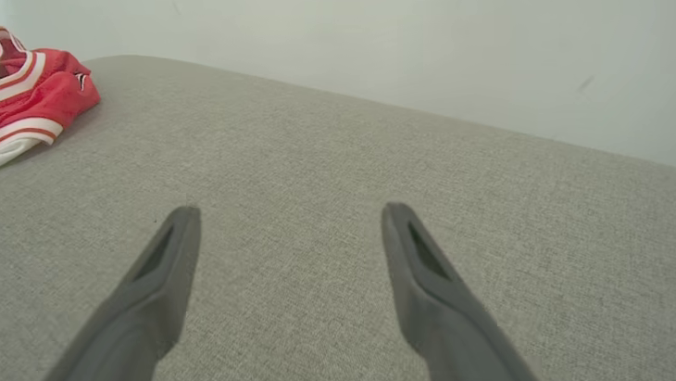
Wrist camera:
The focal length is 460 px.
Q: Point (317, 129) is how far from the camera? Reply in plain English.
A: In camera coordinates, point (317, 129) has a depth of 0.35m.
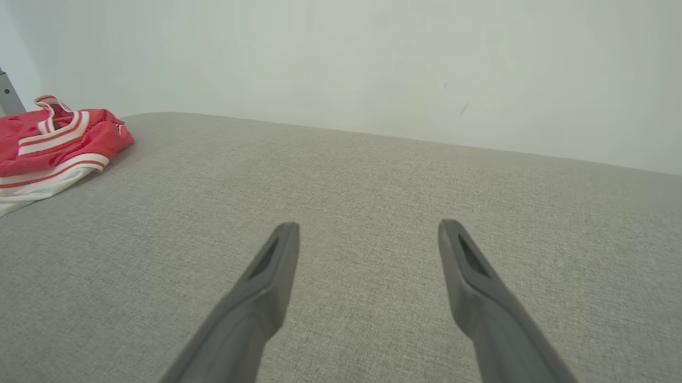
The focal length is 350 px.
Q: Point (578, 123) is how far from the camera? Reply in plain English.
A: In camera coordinates, point (578, 123) has a depth of 0.49m.
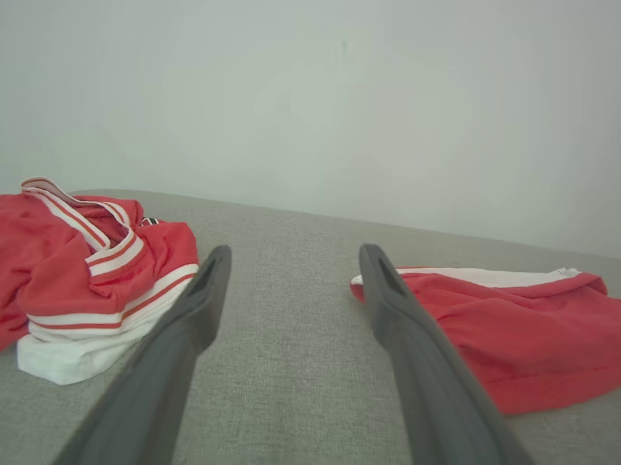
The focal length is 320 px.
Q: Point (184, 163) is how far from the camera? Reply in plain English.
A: In camera coordinates, point (184, 163) has a depth of 0.61m.
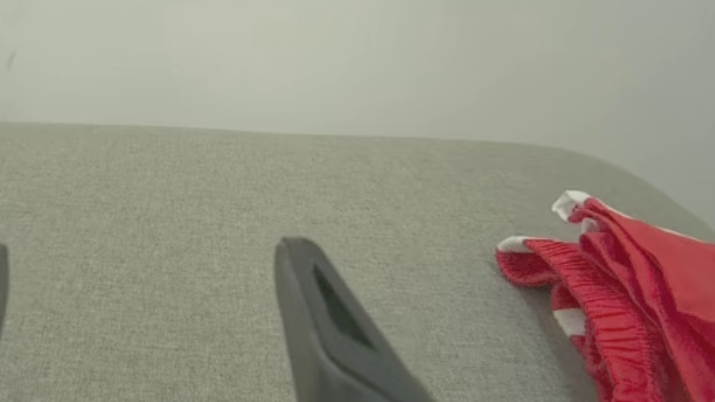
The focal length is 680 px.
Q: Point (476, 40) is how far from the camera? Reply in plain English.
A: In camera coordinates, point (476, 40) has a depth of 0.66m.
